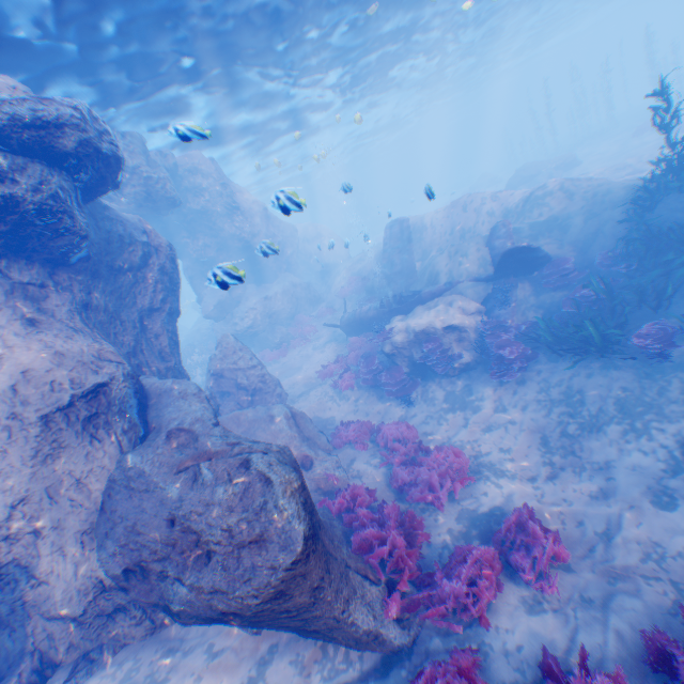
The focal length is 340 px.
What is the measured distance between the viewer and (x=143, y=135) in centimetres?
1582

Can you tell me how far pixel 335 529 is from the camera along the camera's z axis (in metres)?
6.89

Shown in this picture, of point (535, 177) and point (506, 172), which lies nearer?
point (535, 177)

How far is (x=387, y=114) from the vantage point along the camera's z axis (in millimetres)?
39469

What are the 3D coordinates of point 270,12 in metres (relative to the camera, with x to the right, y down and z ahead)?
(-2.52, -11.69, 12.12)

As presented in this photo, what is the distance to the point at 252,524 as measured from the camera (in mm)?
5266

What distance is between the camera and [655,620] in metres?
4.59

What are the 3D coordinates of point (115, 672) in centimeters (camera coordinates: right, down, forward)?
(-368, 538, 557)

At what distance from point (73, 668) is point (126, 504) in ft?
8.67

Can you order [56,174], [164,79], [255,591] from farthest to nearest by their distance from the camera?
[164,79]
[56,174]
[255,591]

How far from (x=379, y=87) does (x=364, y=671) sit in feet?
111

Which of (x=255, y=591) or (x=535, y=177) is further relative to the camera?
(x=535, y=177)

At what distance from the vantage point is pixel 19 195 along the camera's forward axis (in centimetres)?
668

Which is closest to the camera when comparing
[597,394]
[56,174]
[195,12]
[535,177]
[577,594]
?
[577,594]

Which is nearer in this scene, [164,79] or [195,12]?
[195,12]

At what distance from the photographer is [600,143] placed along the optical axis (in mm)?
33625

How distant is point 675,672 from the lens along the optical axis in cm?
388

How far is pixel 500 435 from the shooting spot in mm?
9906

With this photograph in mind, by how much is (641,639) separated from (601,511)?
271 cm

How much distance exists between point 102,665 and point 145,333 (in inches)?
307

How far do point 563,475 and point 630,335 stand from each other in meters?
4.68

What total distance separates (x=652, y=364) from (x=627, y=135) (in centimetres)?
3468

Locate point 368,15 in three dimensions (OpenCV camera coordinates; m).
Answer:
(1.18, -14.78, 15.48)
